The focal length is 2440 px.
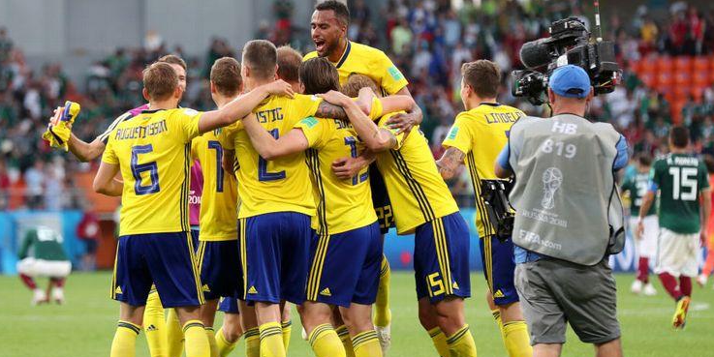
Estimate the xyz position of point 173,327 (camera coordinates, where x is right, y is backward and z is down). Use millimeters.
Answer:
(-1270, -16951, 1035)

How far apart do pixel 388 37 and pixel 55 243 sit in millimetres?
33503

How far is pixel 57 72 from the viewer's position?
63.4 meters

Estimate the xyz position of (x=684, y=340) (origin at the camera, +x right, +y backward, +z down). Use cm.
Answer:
(331, -2473, 164)

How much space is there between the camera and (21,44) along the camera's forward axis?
223ft

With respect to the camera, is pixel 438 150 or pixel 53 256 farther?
pixel 438 150

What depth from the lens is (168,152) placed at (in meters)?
15.4

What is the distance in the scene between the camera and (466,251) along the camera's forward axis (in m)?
16.2

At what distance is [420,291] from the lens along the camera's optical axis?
16314 mm

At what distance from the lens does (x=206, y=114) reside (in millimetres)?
14928

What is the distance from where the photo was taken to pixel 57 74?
63110 millimetres

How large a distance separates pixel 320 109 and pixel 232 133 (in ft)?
1.93

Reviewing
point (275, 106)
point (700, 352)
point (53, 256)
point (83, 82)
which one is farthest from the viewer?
point (83, 82)

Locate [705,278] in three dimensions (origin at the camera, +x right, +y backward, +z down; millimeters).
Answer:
(5569, -39042, 1593)

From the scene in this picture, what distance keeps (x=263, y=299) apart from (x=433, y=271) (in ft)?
4.79

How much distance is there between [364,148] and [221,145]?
0.97 m

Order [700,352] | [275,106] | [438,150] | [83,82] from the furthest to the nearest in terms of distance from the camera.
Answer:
1. [83,82]
2. [438,150]
3. [700,352]
4. [275,106]

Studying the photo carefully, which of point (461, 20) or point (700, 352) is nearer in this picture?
point (700, 352)

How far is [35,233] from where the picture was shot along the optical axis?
117 ft

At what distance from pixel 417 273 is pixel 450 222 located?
16.1 inches

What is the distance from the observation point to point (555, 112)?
13.5 m

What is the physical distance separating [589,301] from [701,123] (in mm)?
43474

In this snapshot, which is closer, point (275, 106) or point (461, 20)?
point (275, 106)
